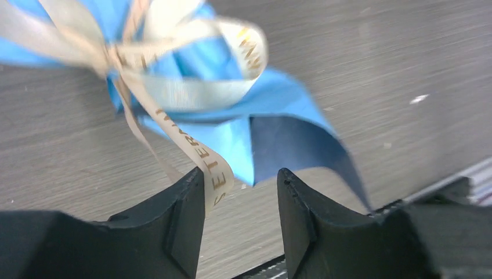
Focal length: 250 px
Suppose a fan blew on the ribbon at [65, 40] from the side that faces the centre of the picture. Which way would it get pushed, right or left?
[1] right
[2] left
[2]
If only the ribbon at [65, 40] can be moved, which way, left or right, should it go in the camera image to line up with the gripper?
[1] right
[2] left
[1]
